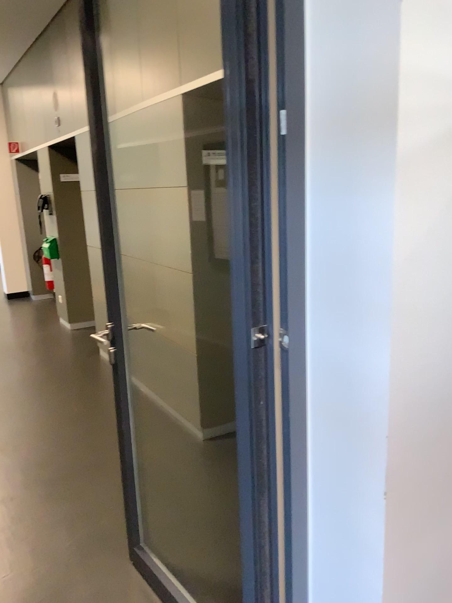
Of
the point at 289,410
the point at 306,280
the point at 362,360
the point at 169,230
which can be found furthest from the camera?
the point at 169,230

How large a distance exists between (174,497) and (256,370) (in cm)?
164

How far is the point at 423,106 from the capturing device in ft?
3.09

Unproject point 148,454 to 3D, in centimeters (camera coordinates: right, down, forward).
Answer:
(-47, 97, 305)

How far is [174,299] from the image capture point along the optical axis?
3352 millimetres

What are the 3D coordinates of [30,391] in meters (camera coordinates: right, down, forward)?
(-1.58, 0.78, 4.06)

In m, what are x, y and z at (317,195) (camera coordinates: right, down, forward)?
(0.21, -0.22, 1.11)

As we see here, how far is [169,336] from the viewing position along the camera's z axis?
352 centimetres

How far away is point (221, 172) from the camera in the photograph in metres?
2.78

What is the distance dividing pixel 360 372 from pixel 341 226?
1.03 feet

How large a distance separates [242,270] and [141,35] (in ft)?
7.33

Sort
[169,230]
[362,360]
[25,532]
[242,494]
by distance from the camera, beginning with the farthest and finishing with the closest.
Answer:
[169,230] → [25,532] → [242,494] → [362,360]

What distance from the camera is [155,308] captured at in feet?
11.8

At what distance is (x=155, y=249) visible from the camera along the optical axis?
11.2 ft

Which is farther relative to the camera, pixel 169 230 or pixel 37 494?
pixel 169 230

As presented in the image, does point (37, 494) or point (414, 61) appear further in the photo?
point (37, 494)

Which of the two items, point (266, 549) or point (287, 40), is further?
point (266, 549)

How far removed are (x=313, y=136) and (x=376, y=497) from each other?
795 mm

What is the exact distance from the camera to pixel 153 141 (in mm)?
3139

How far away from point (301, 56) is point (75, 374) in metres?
3.85

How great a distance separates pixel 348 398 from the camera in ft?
3.65

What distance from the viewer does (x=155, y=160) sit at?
10.4 feet

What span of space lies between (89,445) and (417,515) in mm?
2476
